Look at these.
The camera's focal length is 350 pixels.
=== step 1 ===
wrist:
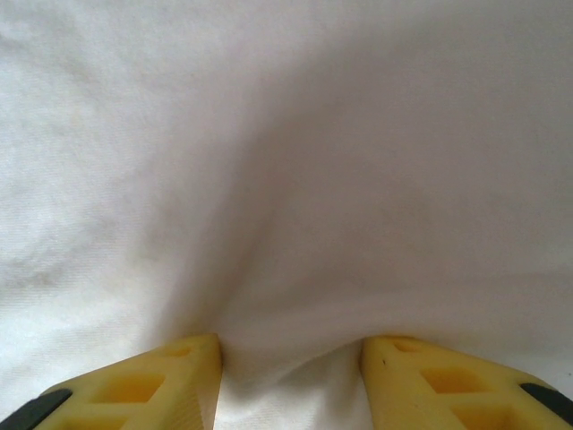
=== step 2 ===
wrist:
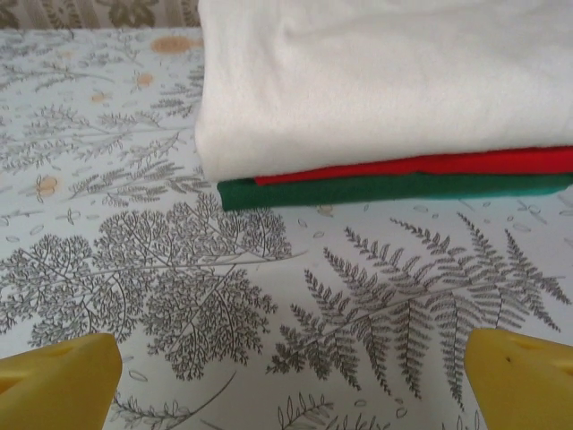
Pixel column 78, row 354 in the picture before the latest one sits 0.103 m from the camera.
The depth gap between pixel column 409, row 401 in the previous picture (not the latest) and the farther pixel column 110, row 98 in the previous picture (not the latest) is 0.027 m.
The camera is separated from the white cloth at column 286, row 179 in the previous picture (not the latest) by 0.088 m.
